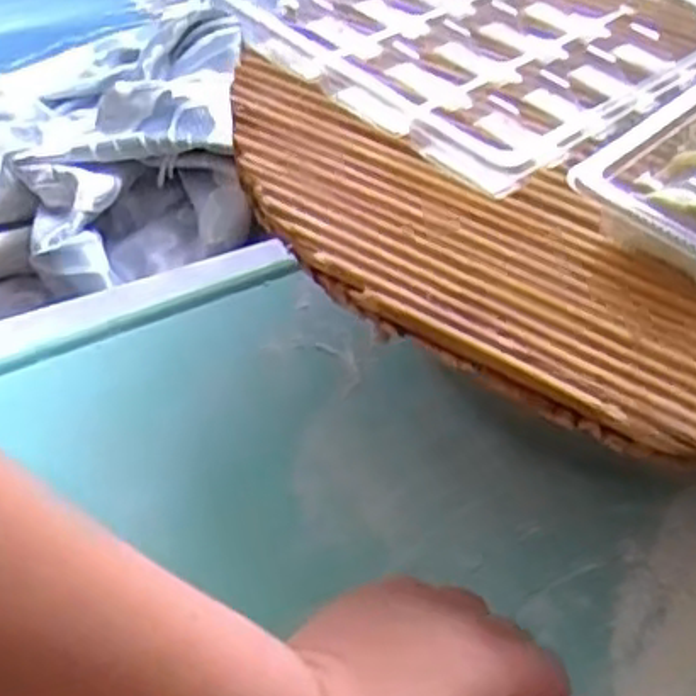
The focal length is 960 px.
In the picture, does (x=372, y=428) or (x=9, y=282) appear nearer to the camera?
(x=372, y=428)

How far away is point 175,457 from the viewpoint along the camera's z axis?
1.496ft

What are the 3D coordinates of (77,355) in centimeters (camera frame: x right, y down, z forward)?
(-14.4, 0.4, 50.9)

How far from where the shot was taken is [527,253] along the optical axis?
0.40 m

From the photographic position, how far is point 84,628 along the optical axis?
10.00 inches

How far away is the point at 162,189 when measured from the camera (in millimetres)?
714

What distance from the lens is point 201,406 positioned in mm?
480

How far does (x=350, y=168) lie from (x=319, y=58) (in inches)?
2.77

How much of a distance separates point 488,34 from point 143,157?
0.29 metres

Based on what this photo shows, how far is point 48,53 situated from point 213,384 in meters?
0.63

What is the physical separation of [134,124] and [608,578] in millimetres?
487

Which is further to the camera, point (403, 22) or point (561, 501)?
point (403, 22)

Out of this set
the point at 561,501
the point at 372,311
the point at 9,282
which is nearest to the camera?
the point at 372,311

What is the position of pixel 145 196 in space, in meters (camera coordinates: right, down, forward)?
(-0.153, -0.115, 0.718)

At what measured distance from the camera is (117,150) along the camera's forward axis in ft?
2.28

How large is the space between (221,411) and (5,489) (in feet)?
0.79

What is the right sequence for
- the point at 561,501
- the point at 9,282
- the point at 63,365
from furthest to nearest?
the point at 9,282 → the point at 63,365 → the point at 561,501

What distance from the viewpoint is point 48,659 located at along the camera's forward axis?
0.25m

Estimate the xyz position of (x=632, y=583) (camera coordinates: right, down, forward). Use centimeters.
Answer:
(12.3, 10.2, 41.7)

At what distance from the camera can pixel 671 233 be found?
362 millimetres

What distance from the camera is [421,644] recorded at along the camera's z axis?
0.33 meters

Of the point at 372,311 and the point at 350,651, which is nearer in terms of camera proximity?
the point at 350,651

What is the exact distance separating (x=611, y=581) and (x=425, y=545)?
0.08m
